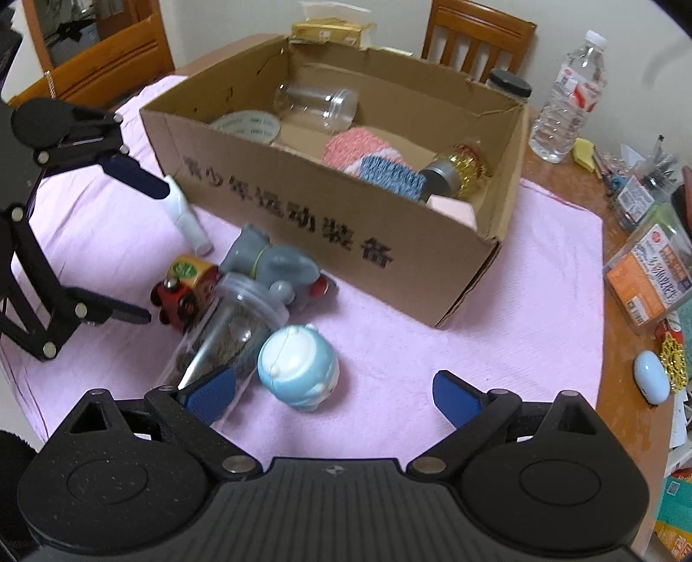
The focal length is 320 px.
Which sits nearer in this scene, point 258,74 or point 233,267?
point 233,267

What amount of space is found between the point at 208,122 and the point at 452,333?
30.9 centimetres

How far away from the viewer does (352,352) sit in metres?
0.22

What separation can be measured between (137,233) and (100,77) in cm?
53.0

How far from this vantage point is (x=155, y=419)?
0.08 m

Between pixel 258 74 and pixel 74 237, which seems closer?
pixel 74 237

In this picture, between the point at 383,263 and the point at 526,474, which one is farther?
the point at 383,263

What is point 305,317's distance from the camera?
23.4 centimetres

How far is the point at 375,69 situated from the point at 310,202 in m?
0.23

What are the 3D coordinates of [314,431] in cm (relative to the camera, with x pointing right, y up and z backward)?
(-1.3, -8.7, -19.5)

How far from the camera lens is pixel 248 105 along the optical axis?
32.2cm

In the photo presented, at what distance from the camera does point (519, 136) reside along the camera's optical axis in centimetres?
20.6

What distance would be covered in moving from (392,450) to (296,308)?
11.5 cm

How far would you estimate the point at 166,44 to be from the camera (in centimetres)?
48.3

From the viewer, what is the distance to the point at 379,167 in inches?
9.51

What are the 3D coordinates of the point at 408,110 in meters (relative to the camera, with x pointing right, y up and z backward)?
(0.084, 0.211, -0.314)

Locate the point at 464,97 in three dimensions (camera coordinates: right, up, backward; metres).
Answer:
(0.133, 0.206, -0.267)

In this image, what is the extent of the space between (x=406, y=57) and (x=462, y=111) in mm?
82

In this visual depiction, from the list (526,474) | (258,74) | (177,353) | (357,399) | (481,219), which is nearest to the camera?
(526,474)

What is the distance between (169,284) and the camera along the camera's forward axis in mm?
184

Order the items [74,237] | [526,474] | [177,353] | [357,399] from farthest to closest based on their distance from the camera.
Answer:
[74,237], [357,399], [177,353], [526,474]

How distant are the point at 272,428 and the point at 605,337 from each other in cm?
31.5

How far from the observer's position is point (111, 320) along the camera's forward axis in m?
0.22
